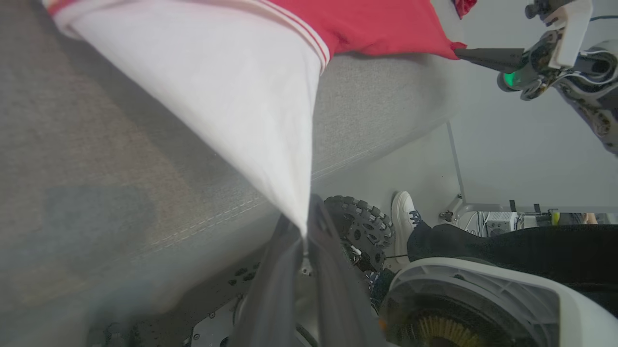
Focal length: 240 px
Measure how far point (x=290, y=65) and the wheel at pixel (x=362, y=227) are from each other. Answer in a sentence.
The Euclidean distance from point (x=290, y=65) to the wheel at pixel (x=362, y=227) measures 22.4 inches.
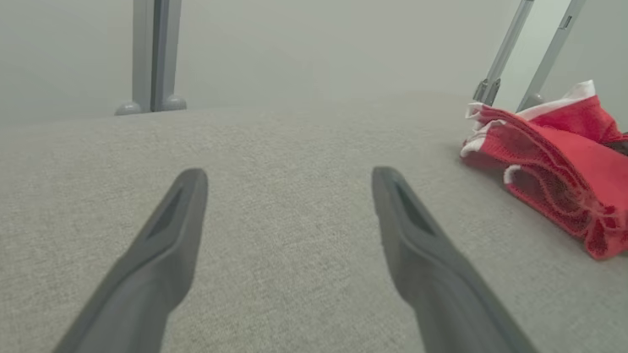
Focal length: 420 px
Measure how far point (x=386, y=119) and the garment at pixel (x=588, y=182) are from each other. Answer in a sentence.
The Euclidean distance from point (x=386, y=119) to the garment at pixel (x=588, y=182) measures 8.1 inches.
